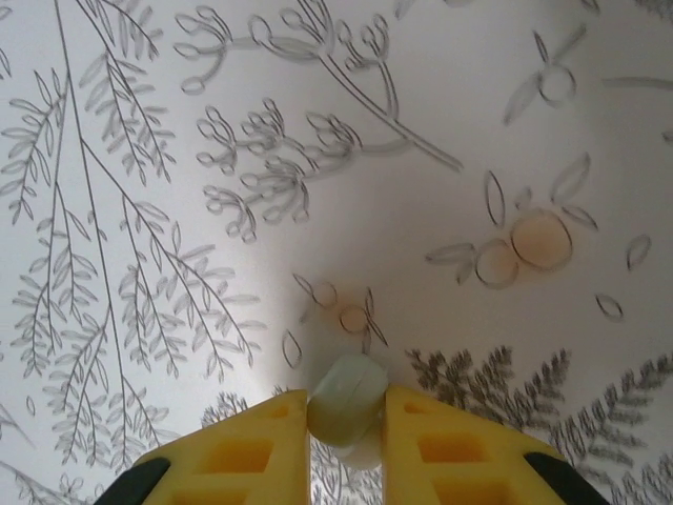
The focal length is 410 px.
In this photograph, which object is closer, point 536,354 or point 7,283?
point 536,354

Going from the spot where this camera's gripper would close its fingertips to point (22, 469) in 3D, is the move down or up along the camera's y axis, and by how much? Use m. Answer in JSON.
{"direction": "down", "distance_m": 0.031}

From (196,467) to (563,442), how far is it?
3.07 inches

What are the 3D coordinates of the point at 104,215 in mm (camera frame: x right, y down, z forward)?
(-59, -9, 103)

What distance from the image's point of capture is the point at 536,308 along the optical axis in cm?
8.7

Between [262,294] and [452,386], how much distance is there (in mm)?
49

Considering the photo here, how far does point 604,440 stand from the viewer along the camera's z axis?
8.9 centimetres

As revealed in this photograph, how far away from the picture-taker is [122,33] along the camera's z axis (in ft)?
0.305

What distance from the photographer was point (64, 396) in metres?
0.116

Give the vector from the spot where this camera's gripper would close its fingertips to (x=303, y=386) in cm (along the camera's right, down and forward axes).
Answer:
(-1.0, -0.3, 0.7)

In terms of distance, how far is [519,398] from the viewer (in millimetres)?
91

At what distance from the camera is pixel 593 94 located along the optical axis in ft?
0.253

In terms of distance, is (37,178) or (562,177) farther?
(37,178)

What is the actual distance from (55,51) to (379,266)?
0.092m

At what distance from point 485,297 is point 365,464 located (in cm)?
4.8

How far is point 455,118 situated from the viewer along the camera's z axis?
0.083 m

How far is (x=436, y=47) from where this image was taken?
0.081 metres

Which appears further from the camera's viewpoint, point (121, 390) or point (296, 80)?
point (121, 390)

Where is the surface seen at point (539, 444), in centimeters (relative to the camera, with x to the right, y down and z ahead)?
(3.2, 3.1, 6.5)

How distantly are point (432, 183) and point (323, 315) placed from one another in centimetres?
3.9

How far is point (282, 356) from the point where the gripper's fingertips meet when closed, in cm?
2.0

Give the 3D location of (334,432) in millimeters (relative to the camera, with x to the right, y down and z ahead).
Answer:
(-1, 38, 87)

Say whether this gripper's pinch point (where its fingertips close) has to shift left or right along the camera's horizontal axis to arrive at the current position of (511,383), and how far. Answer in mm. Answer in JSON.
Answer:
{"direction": "right", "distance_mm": 37}

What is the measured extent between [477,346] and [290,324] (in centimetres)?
4.3

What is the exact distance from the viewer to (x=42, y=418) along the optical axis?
11.9 cm
